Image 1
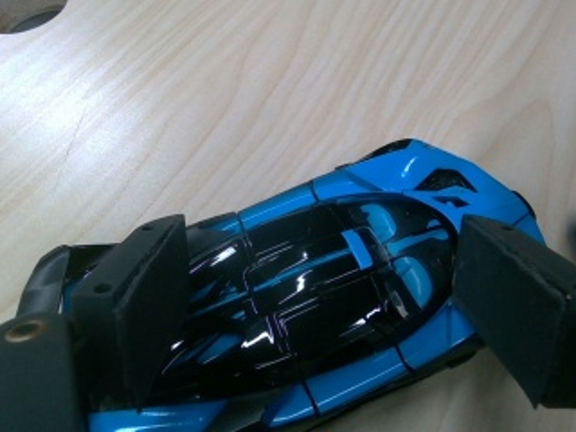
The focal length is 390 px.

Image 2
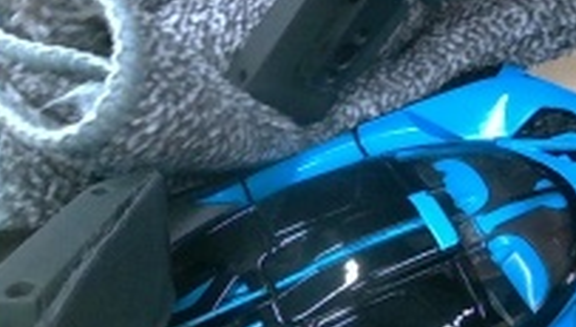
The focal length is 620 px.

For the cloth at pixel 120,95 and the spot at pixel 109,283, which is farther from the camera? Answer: The cloth at pixel 120,95 is the more distant one.
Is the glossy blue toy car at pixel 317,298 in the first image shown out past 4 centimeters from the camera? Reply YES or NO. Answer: YES
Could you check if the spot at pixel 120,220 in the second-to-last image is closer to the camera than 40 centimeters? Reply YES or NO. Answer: YES
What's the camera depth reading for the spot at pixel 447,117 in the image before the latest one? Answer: It's about 16.6 centimeters away.
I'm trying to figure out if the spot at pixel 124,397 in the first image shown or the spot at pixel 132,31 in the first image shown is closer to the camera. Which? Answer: The spot at pixel 124,397 in the first image shown is closest.
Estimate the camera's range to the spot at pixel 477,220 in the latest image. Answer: The spot at pixel 477,220 in the latest image sits about 9.7 centimeters away.
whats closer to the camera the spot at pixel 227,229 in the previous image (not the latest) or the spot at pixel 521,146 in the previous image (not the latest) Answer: the spot at pixel 227,229 in the previous image (not the latest)
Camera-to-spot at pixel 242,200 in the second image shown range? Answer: Approximately 10.5 centimeters.
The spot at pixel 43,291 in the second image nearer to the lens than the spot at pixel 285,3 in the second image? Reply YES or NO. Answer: YES
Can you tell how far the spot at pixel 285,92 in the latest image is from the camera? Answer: The camera is 12.1 centimeters from the spot at pixel 285,92 in the latest image.
